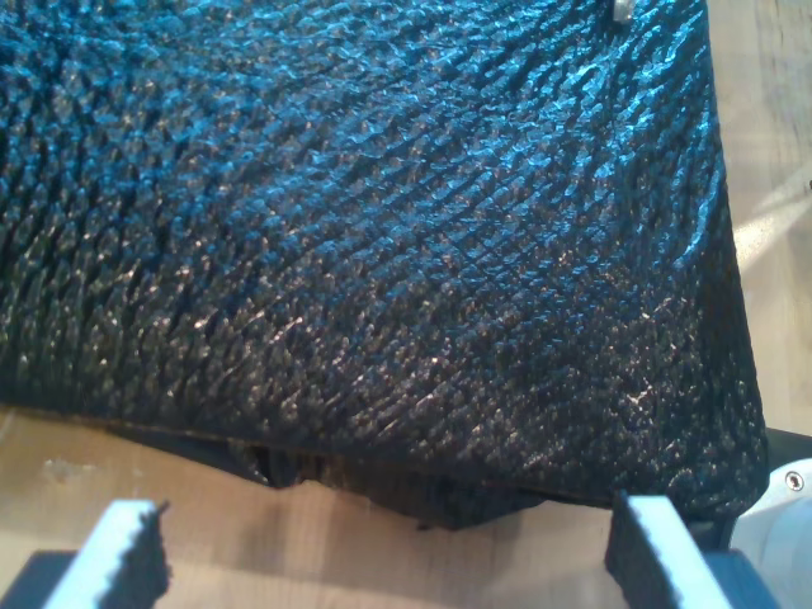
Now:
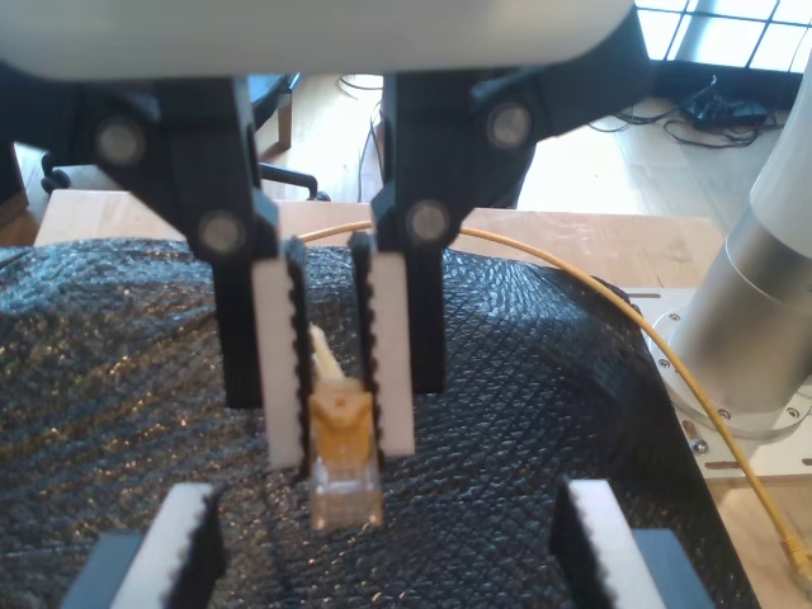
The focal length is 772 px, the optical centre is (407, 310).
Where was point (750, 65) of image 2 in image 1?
out of view
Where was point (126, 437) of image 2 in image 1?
out of view
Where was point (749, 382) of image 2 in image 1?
out of view
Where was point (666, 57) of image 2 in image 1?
out of view
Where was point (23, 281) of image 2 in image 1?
out of view
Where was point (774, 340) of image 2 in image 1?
out of view
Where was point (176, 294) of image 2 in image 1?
out of view
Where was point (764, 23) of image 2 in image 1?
out of view
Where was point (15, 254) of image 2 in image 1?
out of view
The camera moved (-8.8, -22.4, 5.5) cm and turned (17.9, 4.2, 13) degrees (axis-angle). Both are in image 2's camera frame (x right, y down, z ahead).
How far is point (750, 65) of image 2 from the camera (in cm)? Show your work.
In image 1: out of view, so can't triangulate
Estimated depth ≈ 285.8 cm
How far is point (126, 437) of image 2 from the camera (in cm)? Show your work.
In image 1: out of view, so can't triangulate
Estimated depth ≈ 41.3 cm
